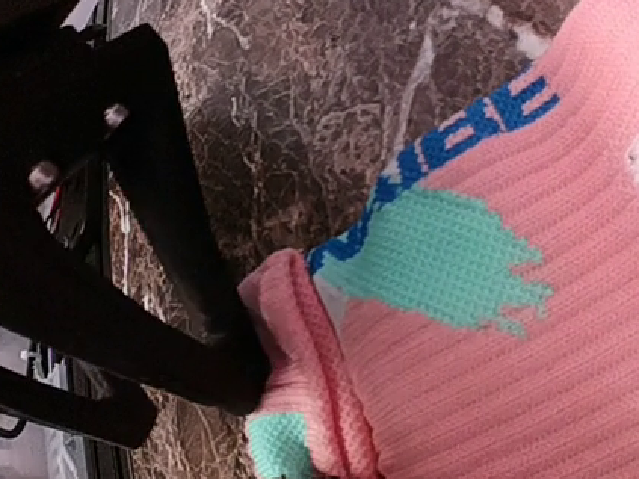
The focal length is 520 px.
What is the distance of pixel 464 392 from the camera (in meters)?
0.078

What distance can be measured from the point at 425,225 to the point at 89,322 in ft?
0.187

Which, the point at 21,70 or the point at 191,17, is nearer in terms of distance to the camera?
the point at 21,70

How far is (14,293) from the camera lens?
0.061 m

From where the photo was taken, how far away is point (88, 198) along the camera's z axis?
0.265 meters

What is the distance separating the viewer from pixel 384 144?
115mm

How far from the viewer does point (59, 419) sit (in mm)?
113

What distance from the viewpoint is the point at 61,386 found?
26.7cm

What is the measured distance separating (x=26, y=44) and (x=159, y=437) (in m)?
0.142

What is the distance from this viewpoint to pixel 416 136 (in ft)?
0.355

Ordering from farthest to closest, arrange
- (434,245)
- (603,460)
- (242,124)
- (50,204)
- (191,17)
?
1. (50,204)
2. (191,17)
3. (242,124)
4. (434,245)
5. (603,460)

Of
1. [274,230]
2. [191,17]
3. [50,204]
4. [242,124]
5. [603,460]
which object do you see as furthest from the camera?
[50,204]

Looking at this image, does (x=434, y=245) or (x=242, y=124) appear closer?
(x=434, y=245)

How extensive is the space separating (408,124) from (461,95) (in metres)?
0.014

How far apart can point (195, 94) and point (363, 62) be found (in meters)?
0.097

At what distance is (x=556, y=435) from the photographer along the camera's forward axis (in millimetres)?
67

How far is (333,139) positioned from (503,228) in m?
0.061

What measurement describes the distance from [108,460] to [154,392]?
0.060 metres

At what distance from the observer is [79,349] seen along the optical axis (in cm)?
7.2

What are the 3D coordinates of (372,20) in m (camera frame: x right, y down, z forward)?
(0.014, -0.057, 0.126)

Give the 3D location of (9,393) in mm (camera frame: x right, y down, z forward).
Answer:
(-75, 37, 106)

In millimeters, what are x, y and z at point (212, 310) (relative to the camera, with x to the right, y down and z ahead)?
(-22, 14, 103)

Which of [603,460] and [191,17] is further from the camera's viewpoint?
[191,17]
